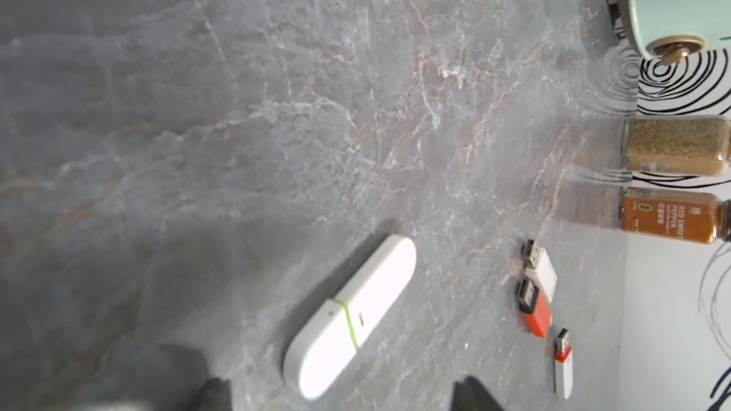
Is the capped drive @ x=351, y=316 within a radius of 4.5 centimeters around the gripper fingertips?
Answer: Yes
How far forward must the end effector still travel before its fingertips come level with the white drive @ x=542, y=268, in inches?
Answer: 5.4 inches
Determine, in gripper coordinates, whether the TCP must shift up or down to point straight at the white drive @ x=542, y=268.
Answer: Down
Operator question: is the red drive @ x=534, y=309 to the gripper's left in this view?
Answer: No
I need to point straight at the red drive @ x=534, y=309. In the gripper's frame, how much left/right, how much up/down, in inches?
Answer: Right: 4.6 inches and down: 3.9 inches
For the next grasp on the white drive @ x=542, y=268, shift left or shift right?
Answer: Right
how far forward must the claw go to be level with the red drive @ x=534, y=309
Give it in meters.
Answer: 0.122 meters
